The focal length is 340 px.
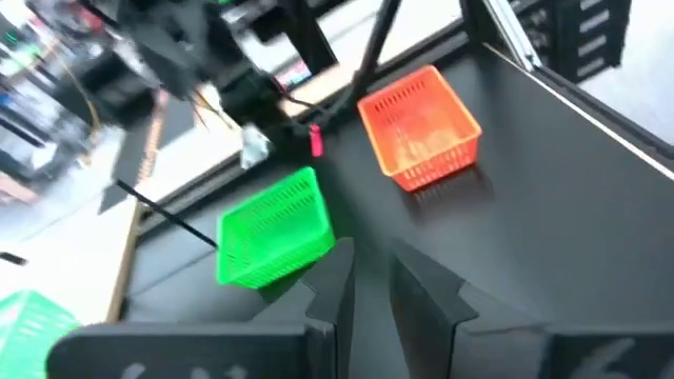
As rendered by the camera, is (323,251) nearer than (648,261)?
No

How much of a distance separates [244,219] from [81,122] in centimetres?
385.1

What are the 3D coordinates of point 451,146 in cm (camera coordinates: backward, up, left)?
(-36.6, 5.0, -12.0)

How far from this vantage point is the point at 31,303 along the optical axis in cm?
28.8

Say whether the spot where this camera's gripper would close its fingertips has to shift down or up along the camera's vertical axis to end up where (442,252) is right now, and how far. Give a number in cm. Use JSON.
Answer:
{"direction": "down", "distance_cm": 4.4}

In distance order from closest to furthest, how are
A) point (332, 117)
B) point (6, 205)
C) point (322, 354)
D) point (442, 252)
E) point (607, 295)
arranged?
point (322, 354)
point (607, 295)
point (442, 252)
point (332, 117)
point (6, 205)

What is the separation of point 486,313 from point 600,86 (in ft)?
2.689

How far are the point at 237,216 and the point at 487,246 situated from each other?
0.318m

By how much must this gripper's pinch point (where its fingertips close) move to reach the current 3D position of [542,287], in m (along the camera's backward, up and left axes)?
(-0.193, -0.066, -0.171)

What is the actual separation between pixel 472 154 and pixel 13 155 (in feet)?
13.746

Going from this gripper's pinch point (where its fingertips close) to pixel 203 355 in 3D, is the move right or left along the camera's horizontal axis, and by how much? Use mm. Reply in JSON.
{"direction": "left", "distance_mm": 24}

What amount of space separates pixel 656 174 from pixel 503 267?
0.164 m

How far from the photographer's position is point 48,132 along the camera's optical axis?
3.294 meters

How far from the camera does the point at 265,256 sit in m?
0.463

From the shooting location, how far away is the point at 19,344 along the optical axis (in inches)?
10.57

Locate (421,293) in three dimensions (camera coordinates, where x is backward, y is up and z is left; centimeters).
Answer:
(-7.3, -2.1, -1.7)

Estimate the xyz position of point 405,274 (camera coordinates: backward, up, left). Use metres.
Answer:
(-0.083, -0.020, -0.016)

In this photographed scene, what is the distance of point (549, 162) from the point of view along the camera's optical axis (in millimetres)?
366

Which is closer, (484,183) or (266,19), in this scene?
(266,19)

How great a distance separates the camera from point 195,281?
1.646 feet

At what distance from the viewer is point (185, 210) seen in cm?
61.3

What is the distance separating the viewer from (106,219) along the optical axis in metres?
0.431

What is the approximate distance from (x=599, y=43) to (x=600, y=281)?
1.620 ft

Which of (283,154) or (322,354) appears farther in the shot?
(283,154)

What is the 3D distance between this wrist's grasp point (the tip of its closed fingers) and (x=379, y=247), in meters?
0.295

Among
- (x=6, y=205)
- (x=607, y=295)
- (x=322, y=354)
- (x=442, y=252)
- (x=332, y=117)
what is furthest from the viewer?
(x=6, y=205)

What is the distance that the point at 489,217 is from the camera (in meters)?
0.361
